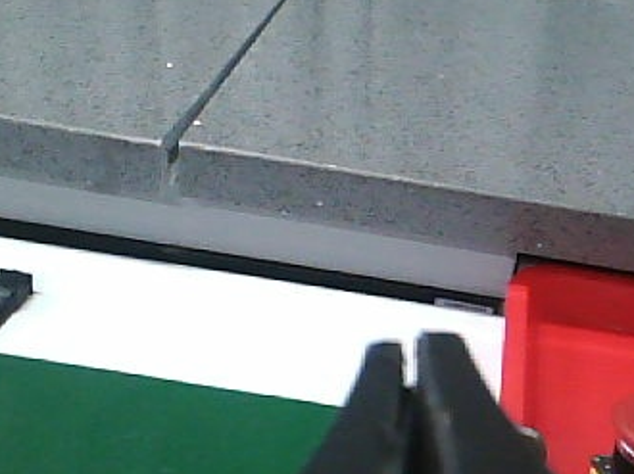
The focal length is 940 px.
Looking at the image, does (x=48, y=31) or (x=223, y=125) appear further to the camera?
(x=48, y=31)

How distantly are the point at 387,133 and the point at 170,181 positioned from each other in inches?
5.61

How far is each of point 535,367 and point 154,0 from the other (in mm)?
446

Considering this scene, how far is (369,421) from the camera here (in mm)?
93

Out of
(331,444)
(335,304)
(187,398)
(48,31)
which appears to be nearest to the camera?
(331,444)

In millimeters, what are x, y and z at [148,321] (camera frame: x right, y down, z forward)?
(-102, 51, 598)

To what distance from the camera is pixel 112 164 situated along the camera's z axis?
0.604 meters

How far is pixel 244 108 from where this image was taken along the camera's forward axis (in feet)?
2.093

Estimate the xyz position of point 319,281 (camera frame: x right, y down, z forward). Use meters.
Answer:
(0.002, 0.029, 0.637)

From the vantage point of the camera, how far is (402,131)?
0.625 m

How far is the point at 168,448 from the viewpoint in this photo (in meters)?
0.413

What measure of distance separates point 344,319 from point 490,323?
9.5 cm

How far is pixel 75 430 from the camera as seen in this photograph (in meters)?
0.418

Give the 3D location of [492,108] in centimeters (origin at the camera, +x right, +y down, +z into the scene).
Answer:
(12.6, -9.2, 66.9)

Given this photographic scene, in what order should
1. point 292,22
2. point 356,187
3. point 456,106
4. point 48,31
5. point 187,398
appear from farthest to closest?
point 292,22, point 48,31, point 456,106, point 356,187, point 187,398

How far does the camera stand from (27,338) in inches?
22.79

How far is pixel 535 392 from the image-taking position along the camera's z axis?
55.2 centimetres

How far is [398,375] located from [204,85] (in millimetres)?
579

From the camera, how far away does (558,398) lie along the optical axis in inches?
21.70

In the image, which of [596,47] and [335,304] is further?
[596,47]

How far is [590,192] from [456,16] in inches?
12.51

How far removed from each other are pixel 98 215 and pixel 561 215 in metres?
0.302

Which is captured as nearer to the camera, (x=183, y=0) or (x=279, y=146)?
(x=279, y=146)
